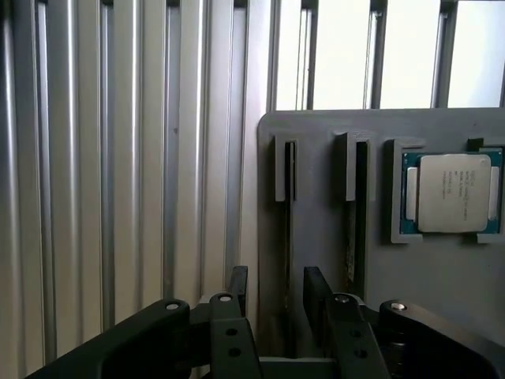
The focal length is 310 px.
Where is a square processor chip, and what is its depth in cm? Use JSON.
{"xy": [450, 193], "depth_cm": 16.4}
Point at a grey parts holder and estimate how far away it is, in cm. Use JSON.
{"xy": [330, 169], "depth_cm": 17.9}
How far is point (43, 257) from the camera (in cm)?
20.0
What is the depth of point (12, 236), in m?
0.199
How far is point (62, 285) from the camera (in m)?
0.201
